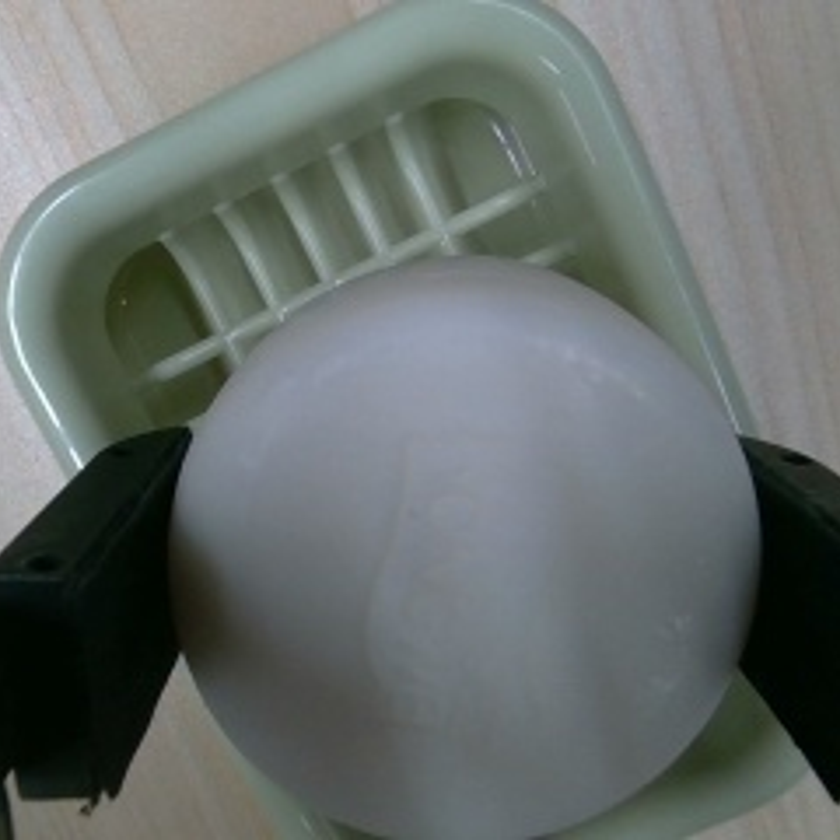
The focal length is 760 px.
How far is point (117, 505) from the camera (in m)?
0.075
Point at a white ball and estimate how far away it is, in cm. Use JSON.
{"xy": [467, 533], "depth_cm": 7.1}
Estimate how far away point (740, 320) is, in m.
0.127
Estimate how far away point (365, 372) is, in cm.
6.9
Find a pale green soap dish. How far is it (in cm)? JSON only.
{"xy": [428, 141], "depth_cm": 10.6}
